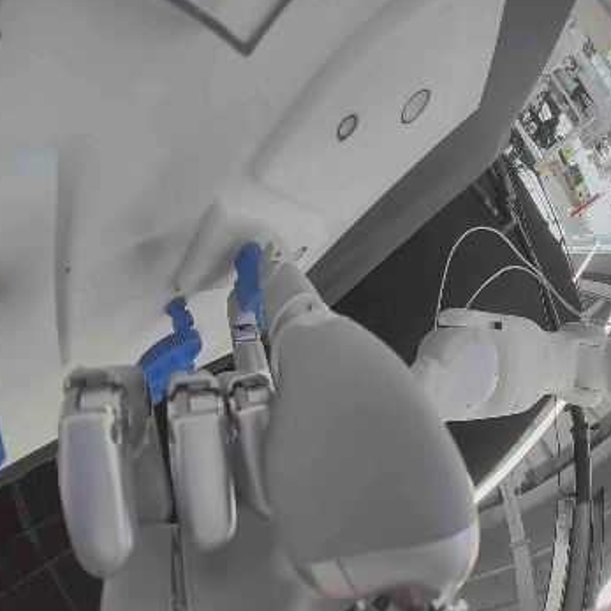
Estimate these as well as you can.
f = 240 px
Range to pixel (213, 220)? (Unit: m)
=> From where the picture was taken, pixel (213, 220) is about 0.106 m away.
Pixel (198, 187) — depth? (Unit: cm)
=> The depth of pixel (198, 187) is 8.8 cm.
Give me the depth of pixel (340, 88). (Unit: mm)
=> Pixel (340, 88) has a depth from the camera of 84 mm.
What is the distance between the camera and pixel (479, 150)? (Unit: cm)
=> From the viewpoint of this photo, pixel (479, 150) is 28.9 cm away.
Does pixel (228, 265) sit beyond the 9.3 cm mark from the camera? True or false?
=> true
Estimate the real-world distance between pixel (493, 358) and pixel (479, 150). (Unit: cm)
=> distance from pixel (493, 358) to pixel (479, 150) is roughly 26.2 cm
